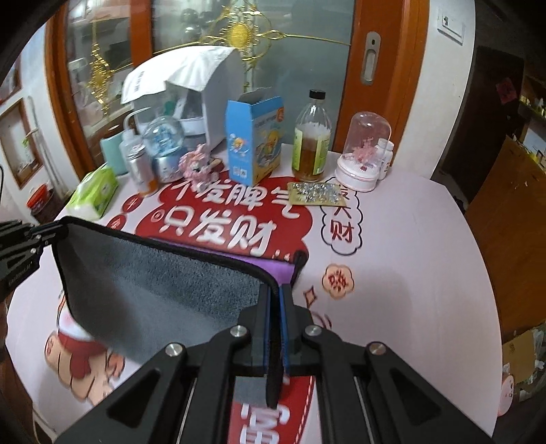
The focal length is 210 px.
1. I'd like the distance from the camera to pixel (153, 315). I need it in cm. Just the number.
14.7
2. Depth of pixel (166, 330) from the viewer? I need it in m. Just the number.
0.144
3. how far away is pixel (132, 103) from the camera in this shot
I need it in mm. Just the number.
384
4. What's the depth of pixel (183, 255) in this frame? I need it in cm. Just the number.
14.5
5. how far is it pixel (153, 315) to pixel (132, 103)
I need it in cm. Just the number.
56.1
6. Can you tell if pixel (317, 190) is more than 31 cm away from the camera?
yes
